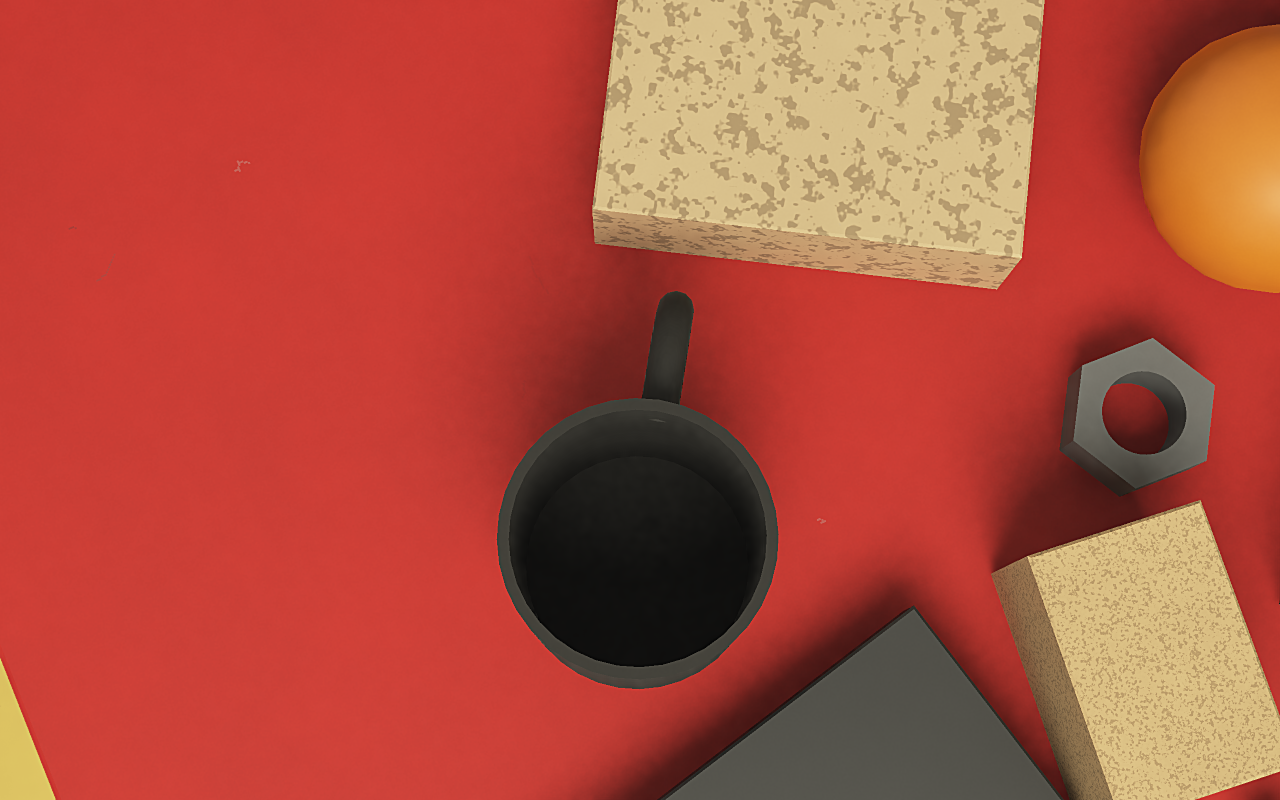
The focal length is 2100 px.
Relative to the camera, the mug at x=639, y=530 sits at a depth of 61cm.
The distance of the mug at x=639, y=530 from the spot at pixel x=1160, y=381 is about 16cm.
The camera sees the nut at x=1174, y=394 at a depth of 61cm.
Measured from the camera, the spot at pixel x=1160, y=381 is 61cm away.
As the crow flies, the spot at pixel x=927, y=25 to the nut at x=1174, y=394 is 13cm.
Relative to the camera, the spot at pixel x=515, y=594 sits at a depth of 53cm.
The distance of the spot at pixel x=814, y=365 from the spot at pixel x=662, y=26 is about 11cm.
